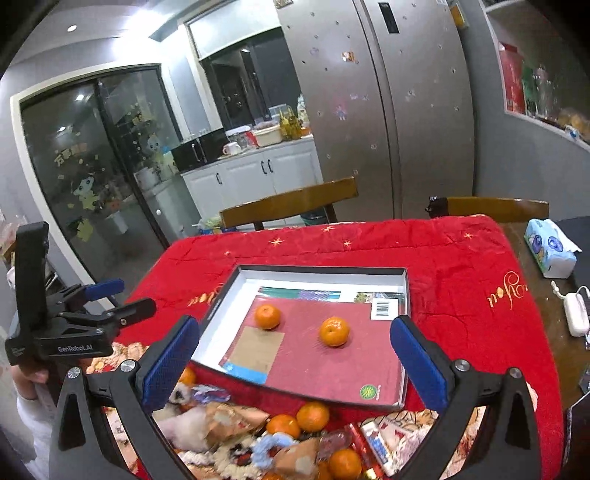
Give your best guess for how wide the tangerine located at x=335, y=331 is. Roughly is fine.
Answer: ~39 millimeters
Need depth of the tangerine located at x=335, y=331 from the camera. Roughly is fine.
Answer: ~283 millimeters
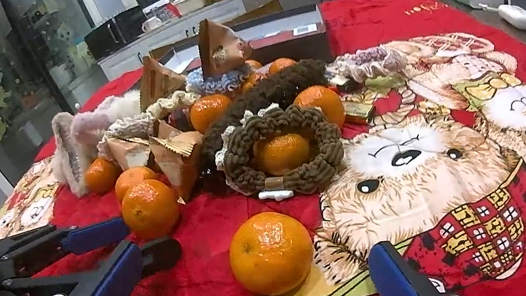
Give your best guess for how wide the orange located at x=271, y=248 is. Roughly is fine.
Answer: ~38 millimeters
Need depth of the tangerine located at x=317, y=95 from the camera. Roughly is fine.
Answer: ~186 millimeters
